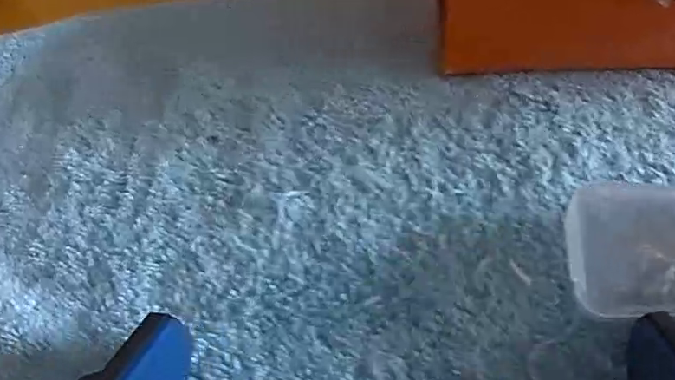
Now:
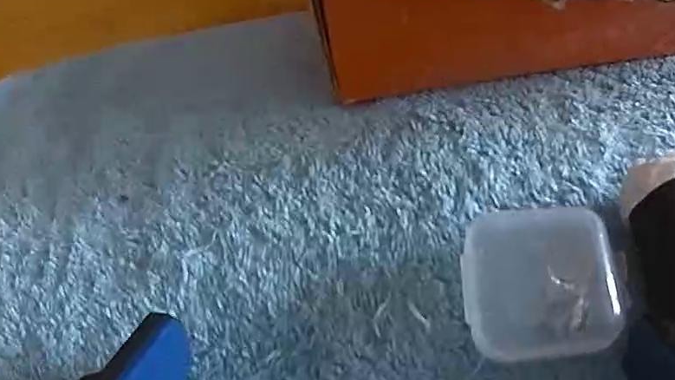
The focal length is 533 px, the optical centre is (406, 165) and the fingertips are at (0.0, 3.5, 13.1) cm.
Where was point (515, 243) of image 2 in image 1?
[616, 211]
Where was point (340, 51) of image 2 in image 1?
[452, 21]
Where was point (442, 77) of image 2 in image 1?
[538, 61]
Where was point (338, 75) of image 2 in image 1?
[446, 44]
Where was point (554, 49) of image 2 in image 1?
[642, 48]
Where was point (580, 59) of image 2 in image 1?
[662, 61]
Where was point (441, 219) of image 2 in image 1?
[540, 187]
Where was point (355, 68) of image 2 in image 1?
[463, 41]
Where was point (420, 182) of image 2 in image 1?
[519, 152]
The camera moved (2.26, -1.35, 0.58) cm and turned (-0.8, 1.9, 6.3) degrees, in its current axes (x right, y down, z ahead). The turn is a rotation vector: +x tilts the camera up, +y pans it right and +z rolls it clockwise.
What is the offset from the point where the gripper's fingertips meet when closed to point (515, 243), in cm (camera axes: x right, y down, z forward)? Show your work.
Match in image 1: (616, 211)
Lens distortion: too large to triangulate
Estimated depth: about 13.0 cm
Right of the camera = (x - centre x) * depth / focal length = (515 - 406) * 13.0 / 533 = 2.7 cm
Down from the camera = (y - centre y) * depth / focal length = (243 - 165) * 13.0 / 533 = 1.9 cm
Offset = (right, down, depth) - fingertips = (2.7, 1.9, 13.0) - (0.0, 3.5, 13.1) = (2.7, -1.6, -0.1) cm
Between the fingers? maybe
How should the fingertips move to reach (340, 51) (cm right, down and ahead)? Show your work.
Match in image 1: (452, 21)
Lens distortion: small
Corrected for the turn = (452, 21) rotated by (0.8, -1.9, -6.3) degrees = (418, 10)
Parallax in x = 418 - 340 = 78 px
Pixels from centre = 418 - 406 = 12 px
Depth = (focal length * move right - pixels from centre * move ahead) / parallax = (533 * 2.26 - 12 * 0.58) / 78 = (1204.58 - 6.96) / 78 = 1197.62 / 78 = 15.4 cm
Right of the camera = (x - centre x) * depth / focal length = (340 - 406) * 15.4 / 533 = -1.9 cm
Down from the camera = (y - centre y) * depth / focal length = (51 - 165) * 15.4 / 533 = -3.3 cm
Offset = (right, down, depth) - fingertips = (-1.9, -3.3, 15.4) - (0.0, 3.5, 13.1) = (-1.9, -6.8, 2.3) cm
Between the fingers? no
